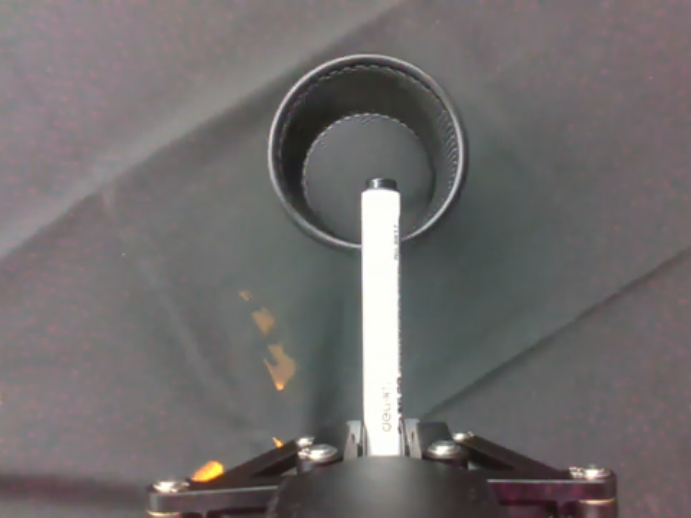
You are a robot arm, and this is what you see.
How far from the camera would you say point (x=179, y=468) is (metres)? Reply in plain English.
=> The distance from the camera to point (x=179, y=468) is 0.382 m.
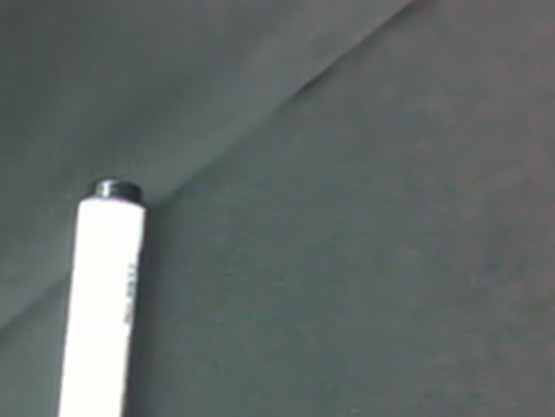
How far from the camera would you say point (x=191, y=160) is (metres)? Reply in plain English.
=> The distance from the camera to point (x=191, y=160) is 0.286 m.
